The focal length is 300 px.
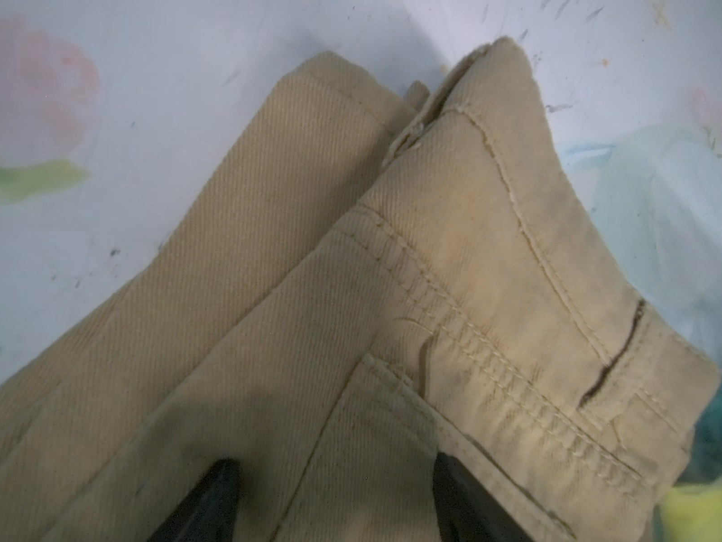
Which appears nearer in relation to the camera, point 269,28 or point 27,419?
point 27,419

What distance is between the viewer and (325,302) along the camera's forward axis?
9.9 centimetres

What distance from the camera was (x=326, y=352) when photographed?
0.098 meters

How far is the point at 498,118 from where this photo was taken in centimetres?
12.3

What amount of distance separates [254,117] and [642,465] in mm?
212

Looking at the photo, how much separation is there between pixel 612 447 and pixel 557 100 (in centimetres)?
16.8

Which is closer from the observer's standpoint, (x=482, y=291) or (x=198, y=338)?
(x=198, y=338)

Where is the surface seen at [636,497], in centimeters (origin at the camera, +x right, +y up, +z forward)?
(11.6, -9.0, 13.3)

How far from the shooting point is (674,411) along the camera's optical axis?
0.491 feet

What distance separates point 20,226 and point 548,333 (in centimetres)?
19.2

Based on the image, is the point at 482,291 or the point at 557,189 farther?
the point at 557,189

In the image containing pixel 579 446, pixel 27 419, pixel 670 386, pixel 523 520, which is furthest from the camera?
pixel 670 386

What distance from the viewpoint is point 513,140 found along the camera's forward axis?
0.127m

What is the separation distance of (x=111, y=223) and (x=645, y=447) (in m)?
0.232

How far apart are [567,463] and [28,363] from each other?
19.4 centimetres

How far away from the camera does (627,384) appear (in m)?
0.145

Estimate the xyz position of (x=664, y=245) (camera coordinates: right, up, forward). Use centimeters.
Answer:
(19.8, 1.5, 22.0)

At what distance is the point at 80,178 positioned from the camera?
0.303ft

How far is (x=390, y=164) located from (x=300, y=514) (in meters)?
0.115

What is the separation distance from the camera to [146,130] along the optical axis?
10.1 centimetres

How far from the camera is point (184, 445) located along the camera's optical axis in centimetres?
8.4

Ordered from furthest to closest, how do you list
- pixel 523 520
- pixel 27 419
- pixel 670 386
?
1. pixel 670 386
2. pixel 523 520
3. pixel 27 419

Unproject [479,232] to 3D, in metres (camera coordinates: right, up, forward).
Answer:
(0.044, 0.013, 0.119)
